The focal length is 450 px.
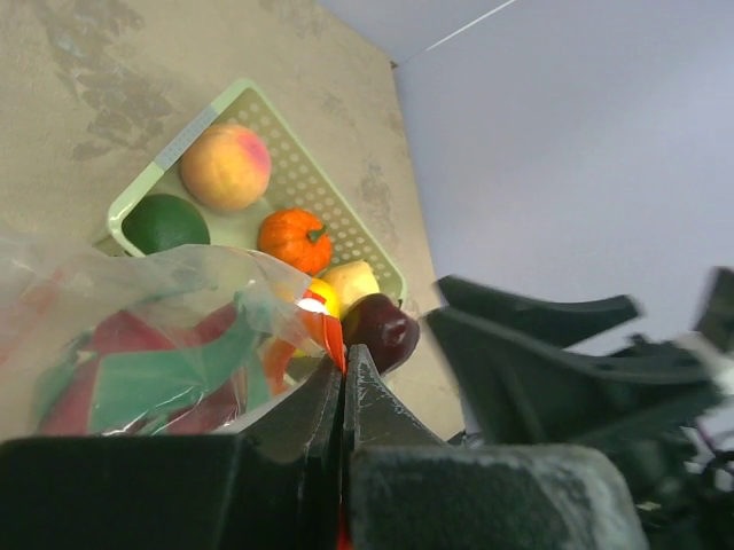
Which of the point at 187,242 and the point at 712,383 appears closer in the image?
the point at 712,383

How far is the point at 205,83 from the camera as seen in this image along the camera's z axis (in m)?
0.463

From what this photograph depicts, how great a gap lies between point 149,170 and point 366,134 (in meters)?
0.468

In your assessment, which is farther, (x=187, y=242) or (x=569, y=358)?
(x=187, y=242)

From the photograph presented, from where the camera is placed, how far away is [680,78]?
0.633 meters

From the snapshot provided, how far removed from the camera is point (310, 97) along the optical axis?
612 mm

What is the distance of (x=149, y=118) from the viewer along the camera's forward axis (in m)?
0.400

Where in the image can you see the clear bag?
[173, 304]

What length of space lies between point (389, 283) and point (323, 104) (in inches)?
11.27

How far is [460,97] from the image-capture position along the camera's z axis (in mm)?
821

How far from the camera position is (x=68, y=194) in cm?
33.0

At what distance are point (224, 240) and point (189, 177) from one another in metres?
0.071

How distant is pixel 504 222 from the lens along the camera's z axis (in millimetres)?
772

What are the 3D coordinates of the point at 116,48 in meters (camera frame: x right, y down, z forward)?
(-0.226, -0.203, 0.389)

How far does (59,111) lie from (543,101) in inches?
26.82

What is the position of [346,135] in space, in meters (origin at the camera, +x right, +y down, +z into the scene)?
(-0.039, -0.214, 0.665)

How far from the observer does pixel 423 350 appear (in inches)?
28.00

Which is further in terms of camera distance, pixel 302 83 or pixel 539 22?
pixel 539 22
